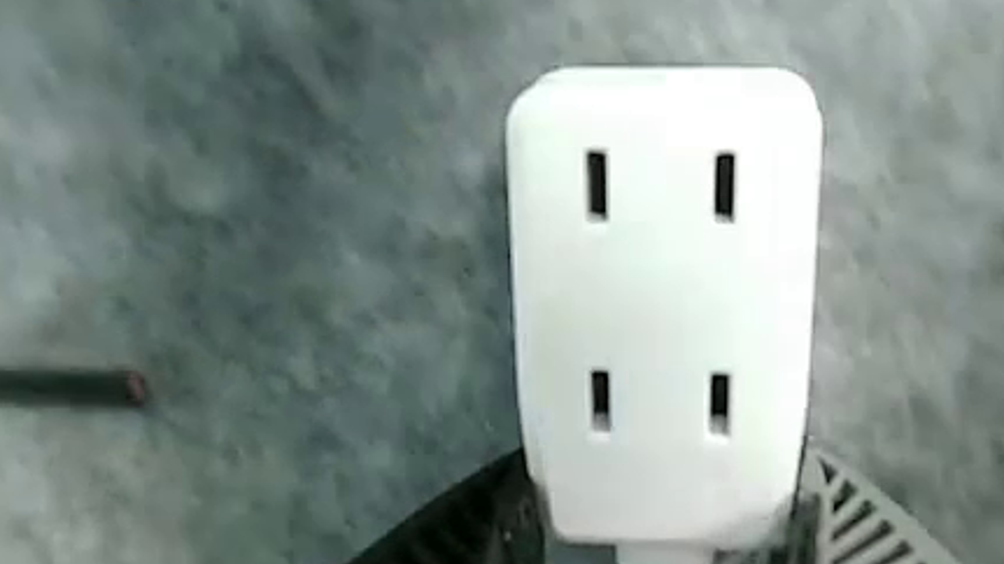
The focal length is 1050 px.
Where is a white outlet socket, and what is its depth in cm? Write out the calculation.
Pixel: (665, 299)
Opposite edges: (513, 323), (811, 323)
Size in the image = 811 - 513 = 298 px
Real size: about 3.1 cm
Depth = focal length * real size / size in the image = 1050 * 3.1 / 298 = 10.9 cm
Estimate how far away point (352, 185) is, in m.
0.121
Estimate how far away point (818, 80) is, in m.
0.110
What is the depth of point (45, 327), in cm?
13.2
